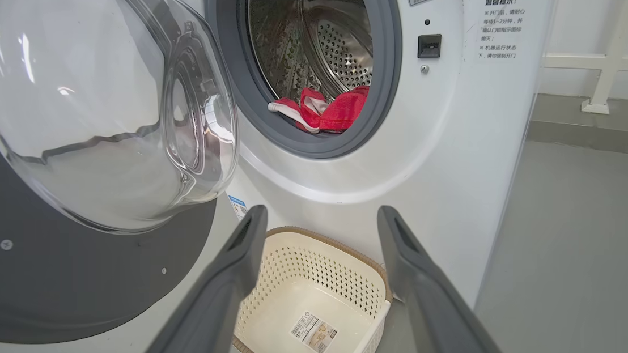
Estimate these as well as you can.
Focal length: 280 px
Prompt: Answer this for the image: pixel (587,86) closer to the camera than pixel (247,12)? Return JSON.
Response: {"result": false}

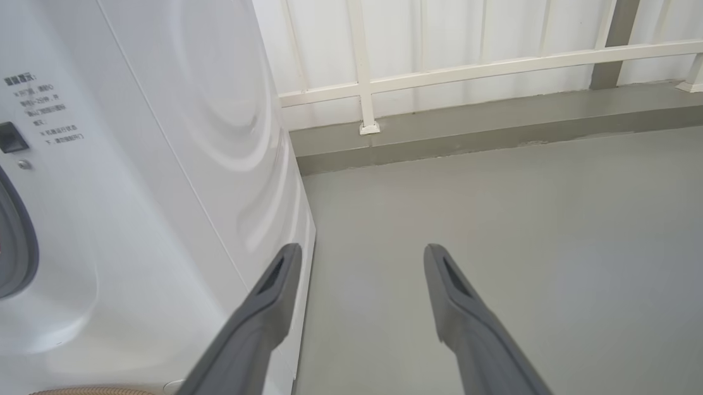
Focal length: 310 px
Prompt: Answer this for the image: pixel (243,315) closer to the camera than pixel (640,332)? Return JSON.
Response: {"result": true}

